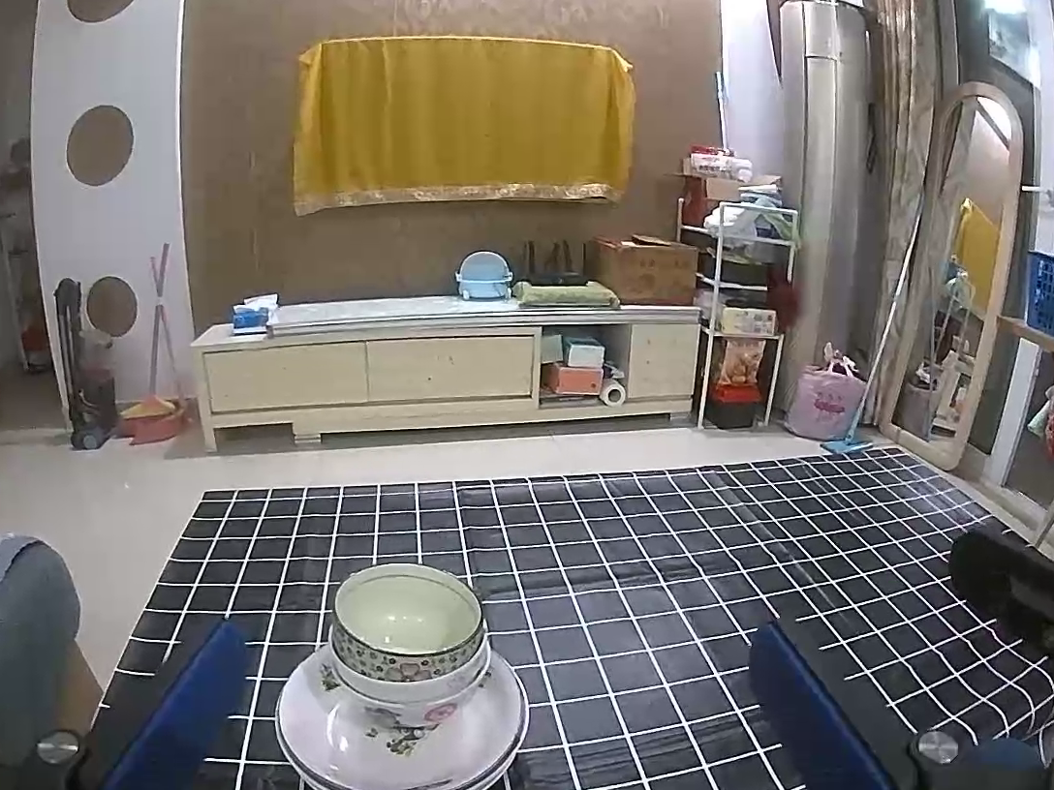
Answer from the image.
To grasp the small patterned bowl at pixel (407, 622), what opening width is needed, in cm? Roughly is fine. About 11 cm
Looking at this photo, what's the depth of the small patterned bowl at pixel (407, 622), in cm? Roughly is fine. About 40 cm
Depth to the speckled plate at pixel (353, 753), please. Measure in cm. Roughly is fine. About 40 cm
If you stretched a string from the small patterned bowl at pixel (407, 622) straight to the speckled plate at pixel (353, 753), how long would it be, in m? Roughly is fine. About 0.12 m
